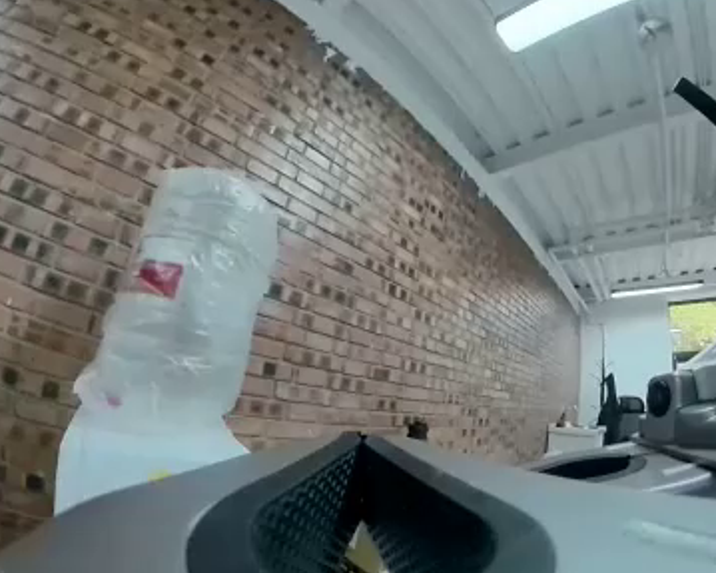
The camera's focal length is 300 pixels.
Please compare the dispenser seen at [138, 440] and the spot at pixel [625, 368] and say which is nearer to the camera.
The dispenser seen at [138, 440]
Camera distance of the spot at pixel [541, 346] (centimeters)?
254.1 centimeters
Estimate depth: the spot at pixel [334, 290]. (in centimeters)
105.4 centimeters
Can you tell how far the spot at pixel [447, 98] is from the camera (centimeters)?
185.9 centimeters
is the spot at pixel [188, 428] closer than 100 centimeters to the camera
Yes
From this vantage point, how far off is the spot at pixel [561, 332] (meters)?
3.173 meters
